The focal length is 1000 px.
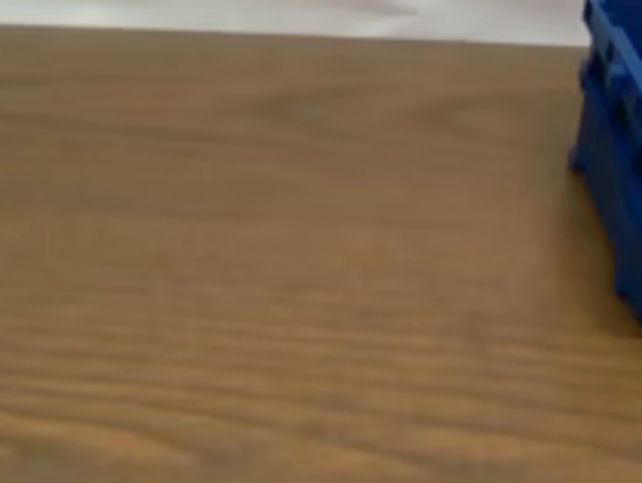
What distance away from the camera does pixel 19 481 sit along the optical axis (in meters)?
0.313

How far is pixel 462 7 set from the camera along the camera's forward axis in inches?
22.57

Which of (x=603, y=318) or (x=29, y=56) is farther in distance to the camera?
(x=29, y=56)

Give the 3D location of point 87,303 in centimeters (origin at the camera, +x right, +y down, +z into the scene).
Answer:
(-9.1, 2.4, 38.7)

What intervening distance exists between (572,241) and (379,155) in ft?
0.350

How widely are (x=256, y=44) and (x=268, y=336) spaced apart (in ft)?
0.881

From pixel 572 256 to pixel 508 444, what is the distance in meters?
0.118

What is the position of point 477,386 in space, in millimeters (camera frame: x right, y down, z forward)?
(56, 51, 357)

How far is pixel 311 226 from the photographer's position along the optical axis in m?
0.438

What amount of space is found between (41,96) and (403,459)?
0.998 feet

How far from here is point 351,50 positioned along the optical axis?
59.1cm

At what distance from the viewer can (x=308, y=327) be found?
0.382m

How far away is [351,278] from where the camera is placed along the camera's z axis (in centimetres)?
40.7

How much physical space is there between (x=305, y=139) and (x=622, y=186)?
0.166 m

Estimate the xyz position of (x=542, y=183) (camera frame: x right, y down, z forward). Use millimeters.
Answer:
(105, -28, 477)

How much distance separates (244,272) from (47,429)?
109mm

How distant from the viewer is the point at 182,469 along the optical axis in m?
0.320

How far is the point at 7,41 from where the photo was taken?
1.914 feet

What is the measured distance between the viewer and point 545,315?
393 millimetres
